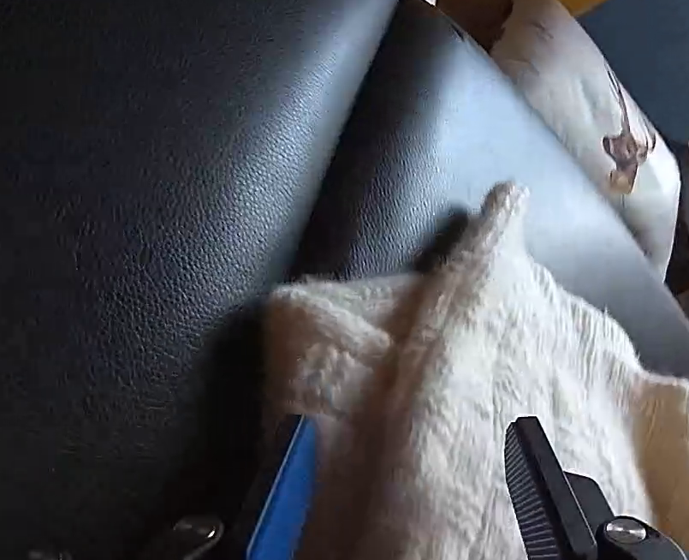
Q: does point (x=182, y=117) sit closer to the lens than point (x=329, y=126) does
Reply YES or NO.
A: YES
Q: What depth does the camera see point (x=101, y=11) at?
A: The depth of point (x=101, y=11) is 6.2 inches.
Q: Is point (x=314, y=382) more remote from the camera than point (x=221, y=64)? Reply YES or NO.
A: NO
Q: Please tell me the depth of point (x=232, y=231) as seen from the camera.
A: In this image, the depth of point (x=232, y=231) is roughly 6.7 inches.
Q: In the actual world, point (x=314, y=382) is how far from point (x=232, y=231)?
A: Measured point to point, point (x=314, y=382) and point (x=232, y=231) are 2.3 inches apart.
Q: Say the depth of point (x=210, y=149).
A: Along the camera's viewing axis, point (x=210, y=149) is 6.8 inches out.
